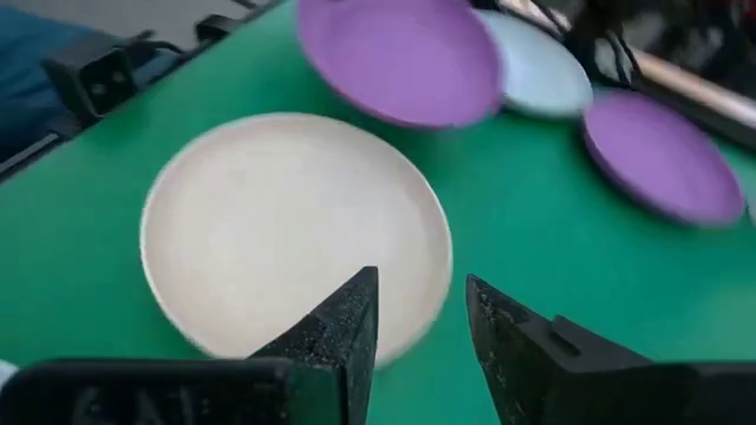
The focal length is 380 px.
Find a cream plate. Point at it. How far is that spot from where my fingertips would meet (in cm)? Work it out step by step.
Where the fingertips would meet: pixel (415, 278), depth ≈ 10.9 cm
Cream plate: pixel (284, 224), depth ≈ 27.6 cm
Forward = object depth − fingertip depth = 27.6 − 10.9 = 16.7 cm
Right of the fingertips ≈ -7.9 cm
Down from the fingertips ≈ -1.0 cm
Distance = √(forward² + right² + down²) = √(16.7² + (-7.9)² + (-1.0)²) = 18.5 cm
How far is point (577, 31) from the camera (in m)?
0.526
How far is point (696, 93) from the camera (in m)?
0.579
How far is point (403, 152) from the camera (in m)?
0.362
